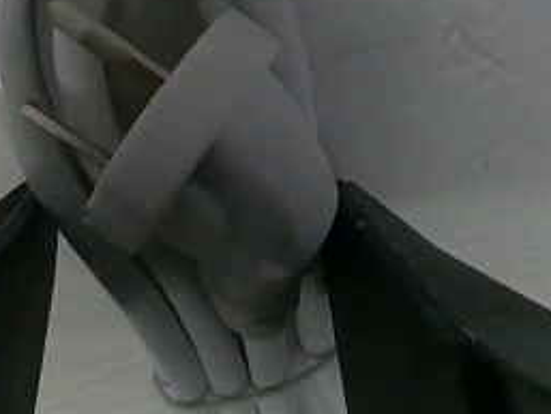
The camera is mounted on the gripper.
Looking at this photo, what's the depth of pixel (245, 327)?
Around 13.5 centimetres
Tell me which of pixel (76, 78) and pixel (292, 301) sits nearer to the lens.
Pixel (76, 78)
I want to know how far pixel (393, 294) is from pixel (245, 327).
Around 3.8 centimetres
How far away does pixel (13, 389) sit from the point where this was shot?
Around 11.7 centimetres
Can you estimate how far pixel (13, 389) is from pixel (271, 234)?
Around 4.2 centimetres
How far is pixel (80, 56) from where the picture was taken?
Around 11.4 centimetres
Pixel (76, 78) is how far from pixel (292, 301)?
Around 4.9 centimetres
